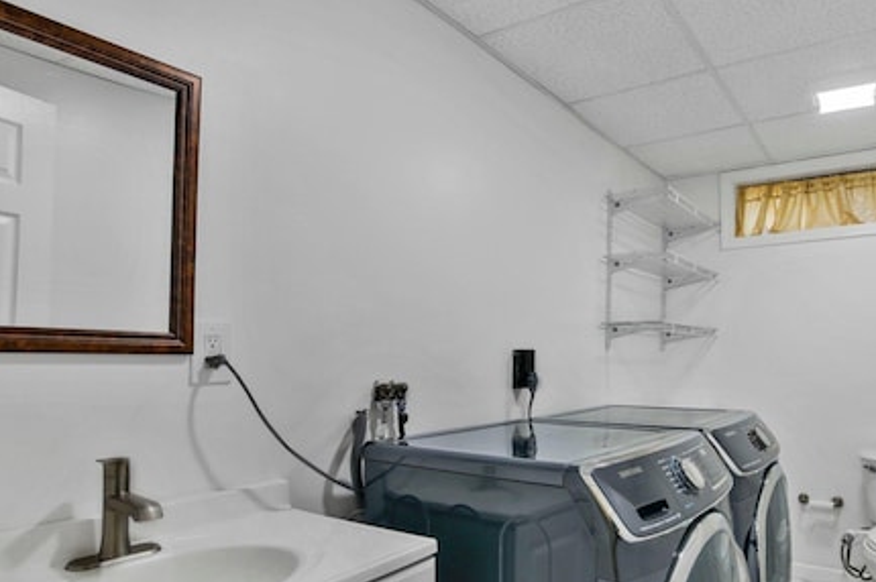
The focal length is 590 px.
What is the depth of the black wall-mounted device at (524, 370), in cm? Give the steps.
Opposite edges: (524, 348), (524, 389)
Real size ≈ 16.5 cm
Size in pixels = 389 − 348 = 41 px
Distance = focal length × real size ÷ size in pixels = 590 × 16.5 ÷ 41 = 237.4 cm
